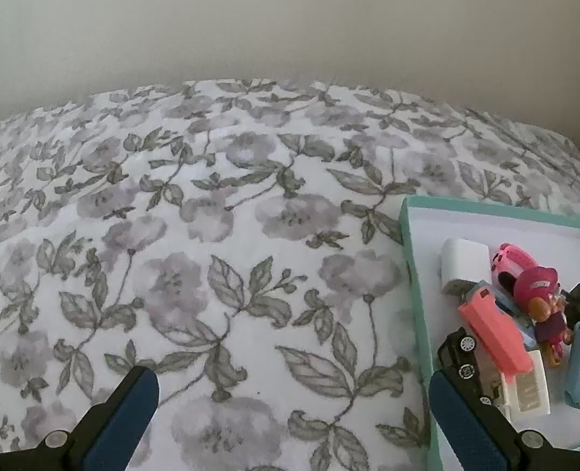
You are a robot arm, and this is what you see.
Work out how far the spot at pixel (180,465) is from the camera's viewpoint. Answer: 173mm
Work out how far the spot at pixel (461,152) is from the camera's viewpoint. Answer: 377mm
Work out how far the spot at pixel (495,220) is from the camera's viewpoint. Answer: 290mm
Work out how far the spot at pixel (128,353) is from the camera's viewpoint. Answer: 223mm
Work out how far the spot at pixel (493,463) is from the camera's viewpoint. Answer: 55mm
Work out how far the spot at pixel (19,353) is from the camera's viewpoint. Answer: 216mm
Range to the spot at pixel (241,192)? Answer: 326mm
